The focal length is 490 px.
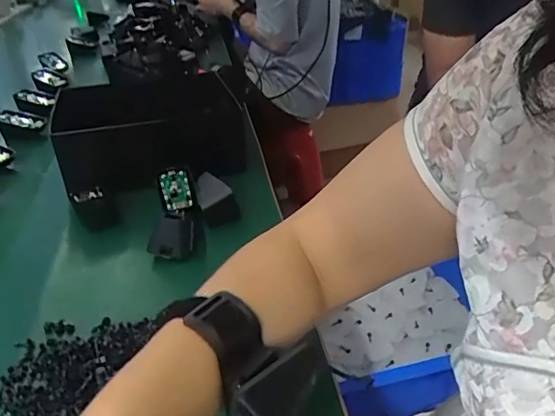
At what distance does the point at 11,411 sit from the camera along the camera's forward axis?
35.2 centimetres

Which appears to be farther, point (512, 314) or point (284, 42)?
point (284, 42)

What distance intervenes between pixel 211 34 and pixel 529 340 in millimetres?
1118

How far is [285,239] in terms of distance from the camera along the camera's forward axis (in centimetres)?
33.8

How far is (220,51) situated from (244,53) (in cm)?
15.7

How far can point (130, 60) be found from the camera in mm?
976

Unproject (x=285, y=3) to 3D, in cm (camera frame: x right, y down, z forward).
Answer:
(1.9, -44.4, 108.0)

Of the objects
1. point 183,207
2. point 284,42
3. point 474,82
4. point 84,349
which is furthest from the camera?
point 284,42

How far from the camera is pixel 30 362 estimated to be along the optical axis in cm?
39.1

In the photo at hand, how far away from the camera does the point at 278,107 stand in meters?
1.239

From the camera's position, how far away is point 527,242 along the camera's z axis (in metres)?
0.224

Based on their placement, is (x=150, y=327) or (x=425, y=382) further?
(x=425, y=382)

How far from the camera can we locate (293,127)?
132.5 centimetres

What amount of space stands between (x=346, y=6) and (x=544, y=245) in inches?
54.85

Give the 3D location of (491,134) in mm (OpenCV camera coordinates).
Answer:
(99, -34, 225)

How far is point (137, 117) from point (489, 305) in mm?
651

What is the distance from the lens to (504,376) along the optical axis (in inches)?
8.66

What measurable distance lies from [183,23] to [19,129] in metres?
0.518

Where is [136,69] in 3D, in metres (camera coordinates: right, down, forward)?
(-0.274, -0.269, 0.970)

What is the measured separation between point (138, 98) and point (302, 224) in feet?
1.629

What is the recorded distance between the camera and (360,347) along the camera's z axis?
0.716 m

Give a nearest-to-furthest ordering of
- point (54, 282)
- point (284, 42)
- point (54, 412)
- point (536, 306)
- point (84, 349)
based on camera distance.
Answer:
point (536, 306), point (54, 412), point (84, 349), point (54, 282), point (284, 42)

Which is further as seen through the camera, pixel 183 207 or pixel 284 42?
pixel 284 42
